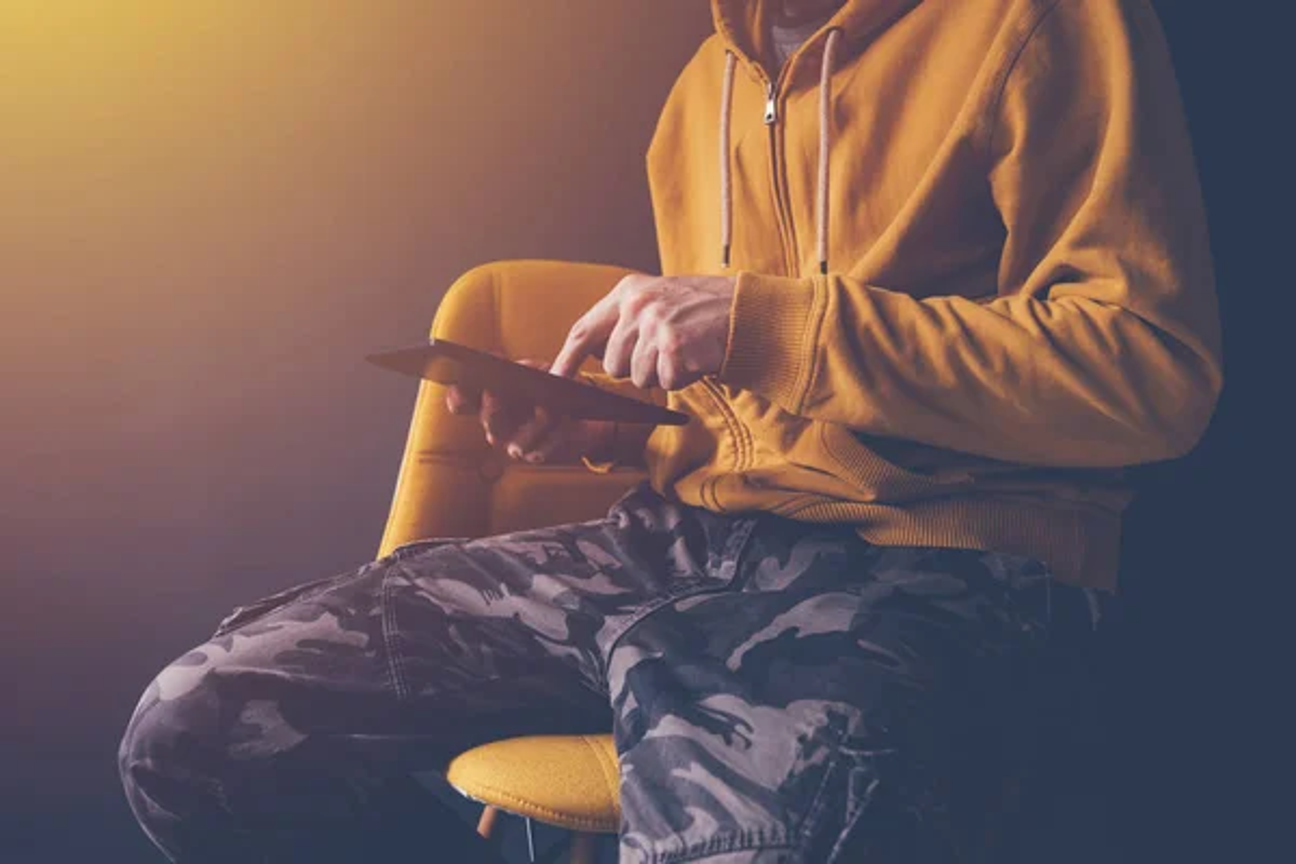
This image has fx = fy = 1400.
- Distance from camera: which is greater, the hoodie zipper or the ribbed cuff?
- the hoodie zipper
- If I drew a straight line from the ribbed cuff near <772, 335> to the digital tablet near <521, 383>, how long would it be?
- 0.165 m
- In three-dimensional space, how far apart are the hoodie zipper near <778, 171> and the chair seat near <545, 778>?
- 0.483 m
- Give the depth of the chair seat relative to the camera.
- 0.931 m
